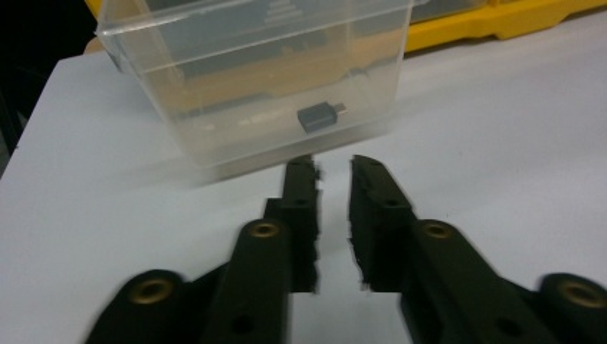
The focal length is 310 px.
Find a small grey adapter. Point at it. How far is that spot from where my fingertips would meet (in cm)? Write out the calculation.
Where the fingertips would meet: pixel (331, 177), depth ≈ 11.2 cm
Small grey adapter: pixel (319, 113), depth ≈ 16.4 cm
Ahead = object depth - fingertip depth = 16.4 - 11.2 = 5.2 cm
Right of the fingertips ≈ -0.1 cm
Down from the fingertips ≈ -3.3 cm
Straight-line distance = sqrt(ahead^2 + right^2 + down^2) = sqrt(5.2^2 + (-0.1)^2 + (-3.3)^2) = 6.2 cm
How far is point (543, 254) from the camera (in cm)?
14.1
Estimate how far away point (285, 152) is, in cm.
19.7
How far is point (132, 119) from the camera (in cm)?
23.3
